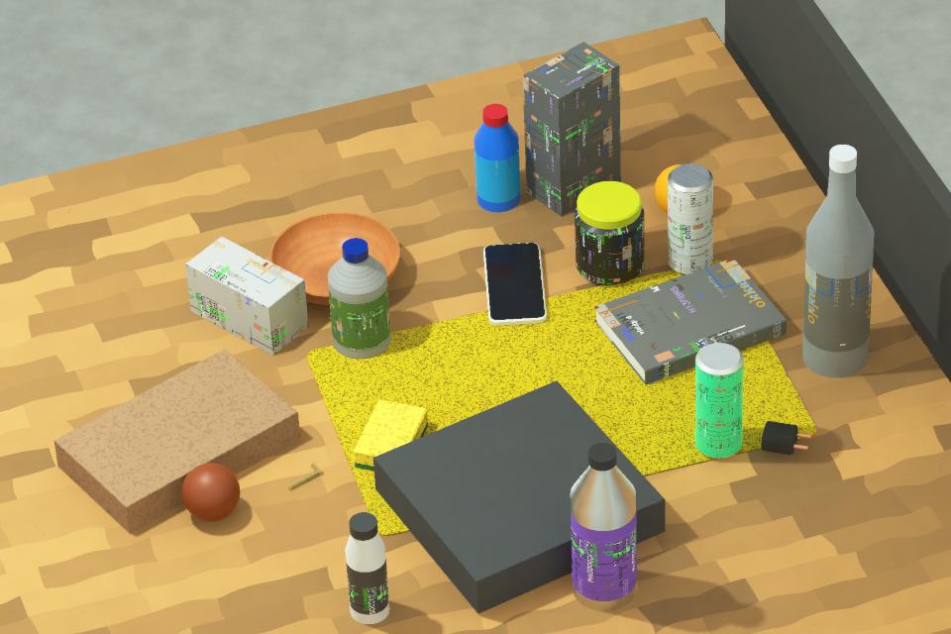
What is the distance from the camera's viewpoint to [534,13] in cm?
629.0

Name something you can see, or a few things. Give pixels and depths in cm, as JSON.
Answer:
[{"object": "can", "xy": [719, 400], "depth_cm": 411.7}]

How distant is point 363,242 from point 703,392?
1.451 ft

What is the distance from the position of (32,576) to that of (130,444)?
196mm

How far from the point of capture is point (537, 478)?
409.3cm

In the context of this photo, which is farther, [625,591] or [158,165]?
[158,165]

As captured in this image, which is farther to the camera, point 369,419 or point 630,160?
point 630,160

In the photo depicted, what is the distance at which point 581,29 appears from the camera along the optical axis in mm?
6251

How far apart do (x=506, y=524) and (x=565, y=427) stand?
166 mm

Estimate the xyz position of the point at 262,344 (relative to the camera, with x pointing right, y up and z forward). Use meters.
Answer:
(-0.249, -0.032, 4.343)

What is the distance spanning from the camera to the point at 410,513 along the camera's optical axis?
408.7 cm

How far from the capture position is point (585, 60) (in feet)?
14.59

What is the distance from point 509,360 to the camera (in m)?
4.32

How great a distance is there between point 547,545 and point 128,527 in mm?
474

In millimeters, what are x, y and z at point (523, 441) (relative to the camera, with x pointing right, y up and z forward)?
(53, -138, 4140)

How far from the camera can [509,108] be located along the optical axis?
467.8 centimetres

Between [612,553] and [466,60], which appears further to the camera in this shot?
[466,60]

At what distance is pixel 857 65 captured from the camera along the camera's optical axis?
4.45 metres
